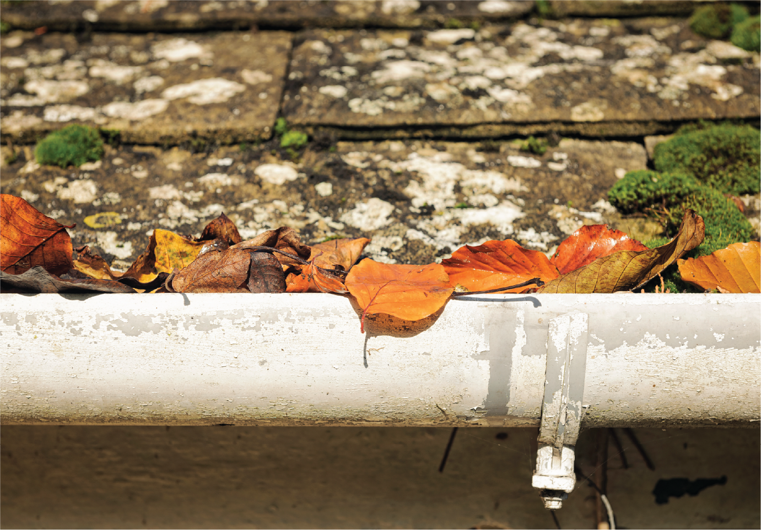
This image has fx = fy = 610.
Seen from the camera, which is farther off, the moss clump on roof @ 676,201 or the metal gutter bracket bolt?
the moss clump on roof
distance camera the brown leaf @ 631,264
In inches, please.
12.4 inches
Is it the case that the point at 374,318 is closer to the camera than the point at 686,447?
yes
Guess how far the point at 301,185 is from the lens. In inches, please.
17.2 inches
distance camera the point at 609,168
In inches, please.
17.5 inches
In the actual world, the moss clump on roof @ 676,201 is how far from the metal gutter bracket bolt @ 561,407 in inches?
7.5 inches
